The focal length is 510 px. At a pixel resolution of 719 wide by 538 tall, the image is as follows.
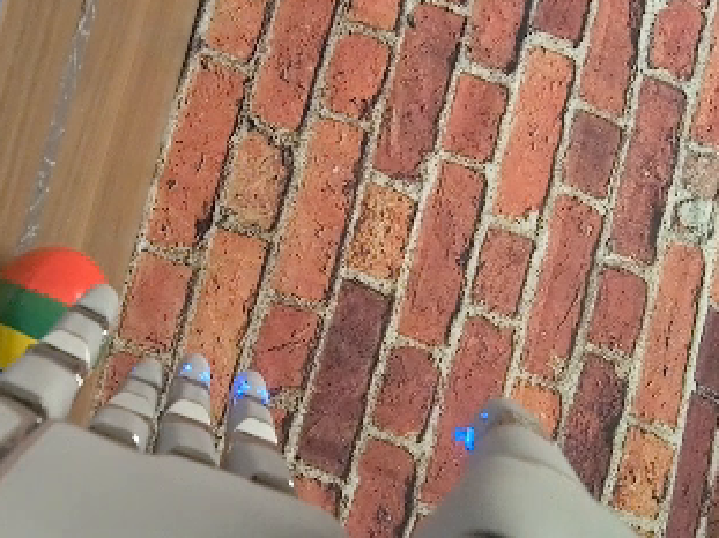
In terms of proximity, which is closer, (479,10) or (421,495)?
(421,495)

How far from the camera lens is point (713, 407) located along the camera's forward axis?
67.0 centimetres

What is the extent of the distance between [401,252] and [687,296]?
0.331 metres

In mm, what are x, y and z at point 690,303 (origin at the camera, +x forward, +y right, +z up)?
(673, 352, -42)

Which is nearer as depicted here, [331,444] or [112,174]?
[112,174]

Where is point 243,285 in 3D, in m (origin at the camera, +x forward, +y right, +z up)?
(0.520, -0.121, -0.015)

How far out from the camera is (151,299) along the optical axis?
1.607ft

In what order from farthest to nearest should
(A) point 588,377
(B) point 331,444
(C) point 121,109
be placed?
(A) point 588,377 > (B) point 331,444 > (C) point 121,109

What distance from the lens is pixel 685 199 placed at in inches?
27.13

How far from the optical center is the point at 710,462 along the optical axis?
2.164ft

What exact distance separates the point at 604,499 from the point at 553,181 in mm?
322

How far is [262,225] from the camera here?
1.753 ft

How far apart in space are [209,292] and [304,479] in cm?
20.3

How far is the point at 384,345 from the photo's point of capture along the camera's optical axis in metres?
0.554

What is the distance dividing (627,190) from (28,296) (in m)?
0.642

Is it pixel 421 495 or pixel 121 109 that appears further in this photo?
pixel 421 495

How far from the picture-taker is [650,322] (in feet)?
2.141

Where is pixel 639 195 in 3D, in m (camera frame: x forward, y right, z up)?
(0.671, 0.295, 0.069)

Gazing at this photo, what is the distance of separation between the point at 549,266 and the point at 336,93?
28.7 centimetres

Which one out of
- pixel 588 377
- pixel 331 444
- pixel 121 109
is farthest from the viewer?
pixel 588 377

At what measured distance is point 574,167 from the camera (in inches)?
25.58

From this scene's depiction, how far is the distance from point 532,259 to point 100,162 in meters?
0.462

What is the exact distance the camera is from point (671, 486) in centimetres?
63.3
